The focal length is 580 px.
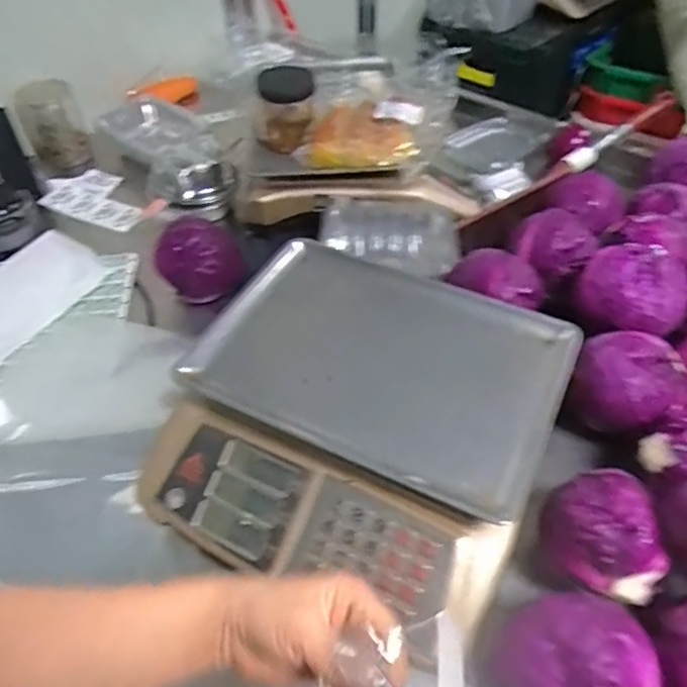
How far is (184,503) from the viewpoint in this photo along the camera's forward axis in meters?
0.556

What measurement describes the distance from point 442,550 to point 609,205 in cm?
52.9

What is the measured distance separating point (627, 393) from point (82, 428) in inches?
23.21

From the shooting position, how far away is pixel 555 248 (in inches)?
27.63

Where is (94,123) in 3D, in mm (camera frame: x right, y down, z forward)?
(-470, -415, 1103)

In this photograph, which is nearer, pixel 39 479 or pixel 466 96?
pixel 39 479

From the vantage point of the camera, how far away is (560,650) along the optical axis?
405mm

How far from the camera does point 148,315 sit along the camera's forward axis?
0.760 meters

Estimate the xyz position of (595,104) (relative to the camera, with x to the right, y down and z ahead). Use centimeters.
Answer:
(76.0, -72.1, 176.1)

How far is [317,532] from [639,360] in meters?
0.351

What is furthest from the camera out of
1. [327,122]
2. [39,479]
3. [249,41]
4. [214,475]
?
[249,41]

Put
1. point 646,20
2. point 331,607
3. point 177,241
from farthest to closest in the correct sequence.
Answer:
1. point 646,20
2. point 177,241
3. point 331,607

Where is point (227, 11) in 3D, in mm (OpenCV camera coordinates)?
(-251, -721, 1268)

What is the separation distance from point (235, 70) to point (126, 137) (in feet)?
1.002

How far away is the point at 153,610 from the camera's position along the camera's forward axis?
0.331 meters

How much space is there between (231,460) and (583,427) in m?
0.365

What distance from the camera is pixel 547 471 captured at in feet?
2.034

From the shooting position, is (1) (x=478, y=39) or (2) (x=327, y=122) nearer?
(2) (x=327, y=122)

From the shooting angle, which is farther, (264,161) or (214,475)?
(264,161)

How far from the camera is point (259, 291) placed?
626 mm

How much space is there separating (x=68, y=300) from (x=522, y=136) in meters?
0.796

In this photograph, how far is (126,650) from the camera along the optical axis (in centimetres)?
32.7

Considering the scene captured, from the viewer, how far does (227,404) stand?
562mm
